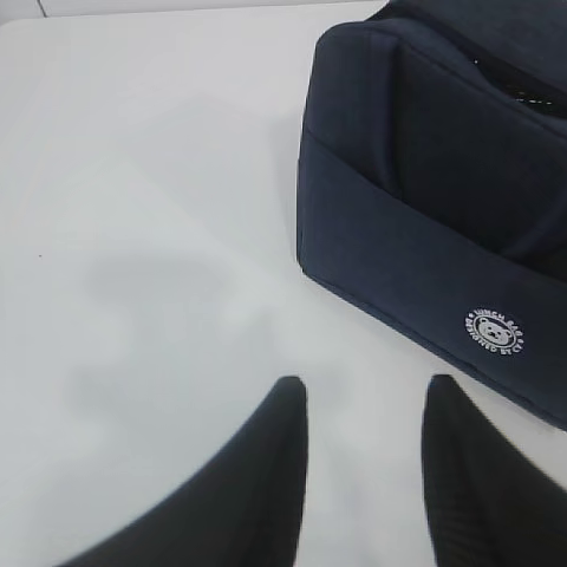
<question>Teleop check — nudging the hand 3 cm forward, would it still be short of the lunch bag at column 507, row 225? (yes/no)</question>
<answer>yes</answer>
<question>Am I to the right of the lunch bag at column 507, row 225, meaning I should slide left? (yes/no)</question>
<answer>no</answer>
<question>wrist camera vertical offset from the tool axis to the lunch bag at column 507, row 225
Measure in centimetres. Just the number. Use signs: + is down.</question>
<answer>-2.1</answer>
